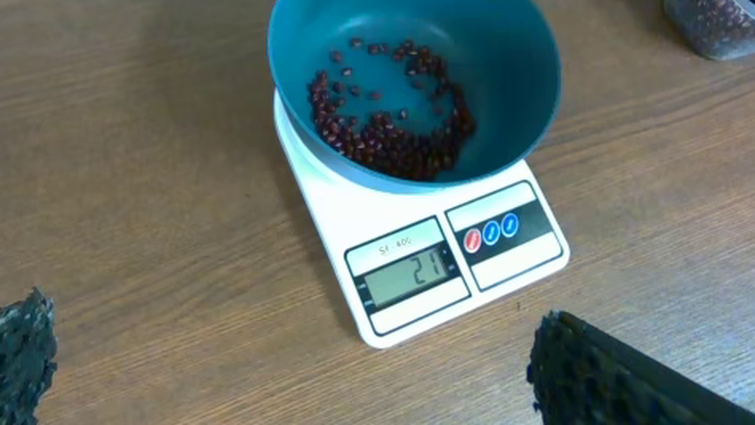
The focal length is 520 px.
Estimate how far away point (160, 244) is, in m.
0.338
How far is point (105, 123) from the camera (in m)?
0.370
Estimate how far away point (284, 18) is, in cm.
30.9
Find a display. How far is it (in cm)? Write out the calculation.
Pixel: (416, 271)
Opposite edges: (369, 292), (441, 262)
Apparent size = sqrt((441 - 369)**2 + (292 - 262)**2) = 78 px
True size ~ 5.1 cm
Depth = focal length * true size / apparent size = 520 * 5.1 / 78 = 34.0 cm
